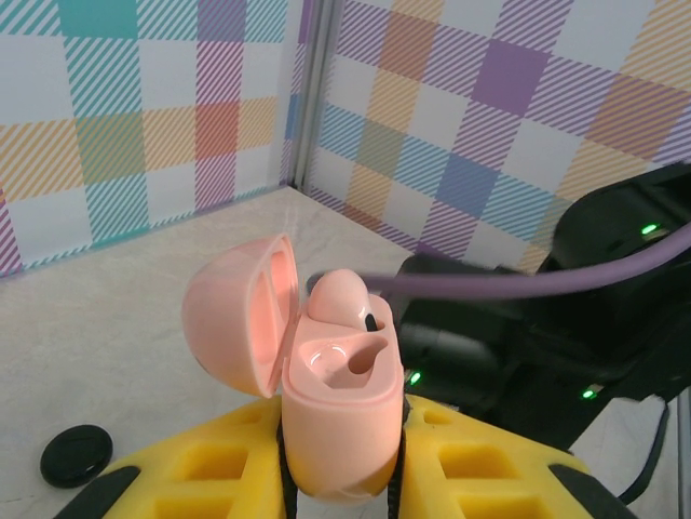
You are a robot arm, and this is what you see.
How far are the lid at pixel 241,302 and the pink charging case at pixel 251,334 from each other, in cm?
Around 0.5 centimetres.
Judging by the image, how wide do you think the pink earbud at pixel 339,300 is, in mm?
Just about 12 millimetres.
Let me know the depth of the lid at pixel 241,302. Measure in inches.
About 2.7 inches.
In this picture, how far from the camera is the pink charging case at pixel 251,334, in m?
Depth: 0.069 metres.
